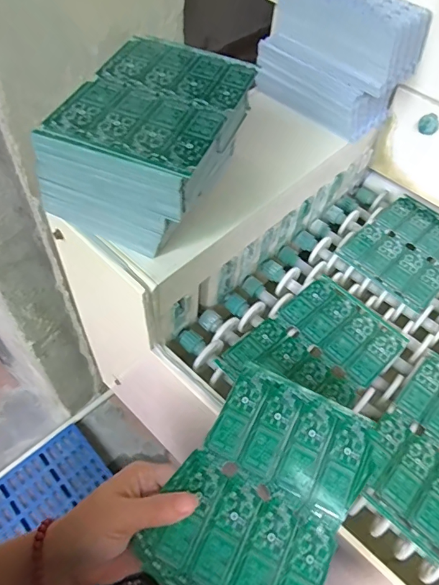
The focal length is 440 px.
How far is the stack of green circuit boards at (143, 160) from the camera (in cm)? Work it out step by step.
Opposite edges: (204, 50), (70, 223)
Actual size ≈ 20.2 cm
Size in pixels = √((204 - 70)² + (223 - 50)²) = 219 px
Distance = focal length × actual size / size in pixels = 440 × 20.2 / 219 = 40.6 cm
